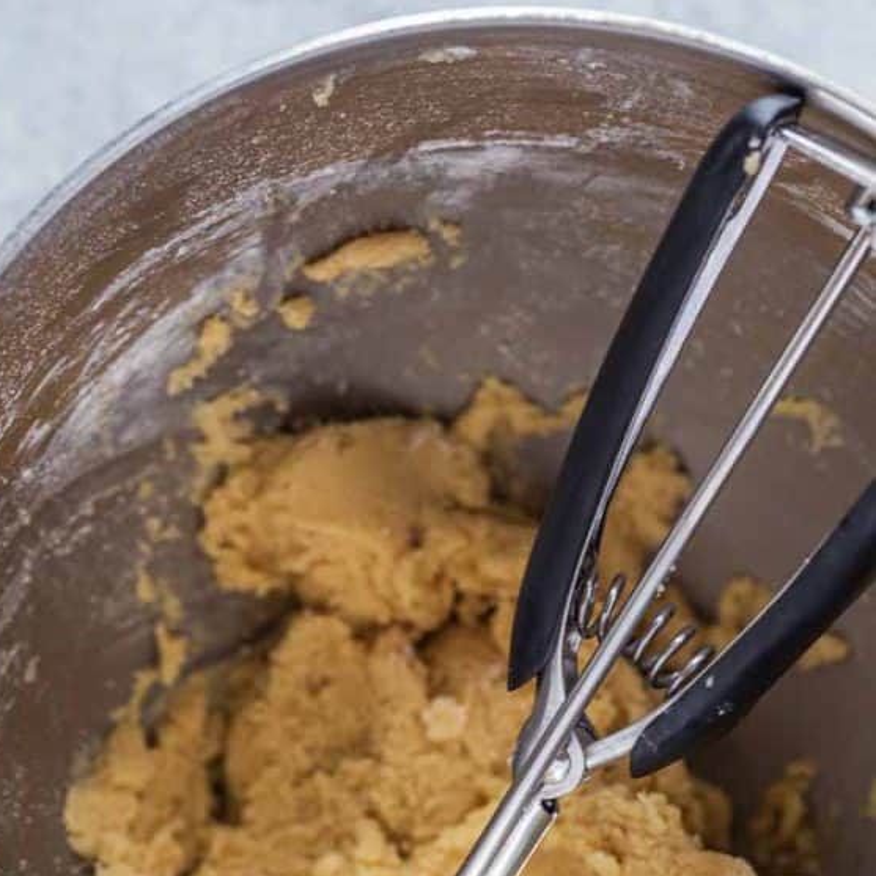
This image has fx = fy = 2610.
the metal spring on scoop width:
0.012 metres.
max dimension of the black rubber grip at (x=628, y=378):
0.104 metres.
the metal spring on scoop size along longest axis:
0.025 metres.
